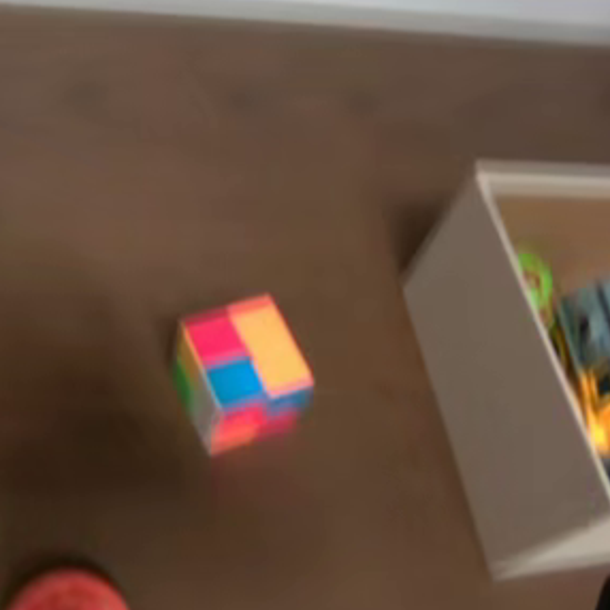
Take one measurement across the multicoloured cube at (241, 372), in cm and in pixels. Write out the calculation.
Real size ≈ 6.6 cm
Edges: (219, 311), (263, 433)
Apparent size = √((263 − 219)² + (433 − 311)²) = 130 px
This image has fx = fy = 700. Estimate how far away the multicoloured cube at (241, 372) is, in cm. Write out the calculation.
Distance from the camera = focal length × real size / apparent size = 700 × 6.6 / 130 = 35.5 cm
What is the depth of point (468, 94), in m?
0.552
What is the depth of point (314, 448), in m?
0.370
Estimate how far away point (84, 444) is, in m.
0.346
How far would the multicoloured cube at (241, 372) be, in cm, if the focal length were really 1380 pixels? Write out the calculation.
Distance from the camera = focal length × real size / apparent size = 1380 × 6.6 / 130 = 70.1 cm
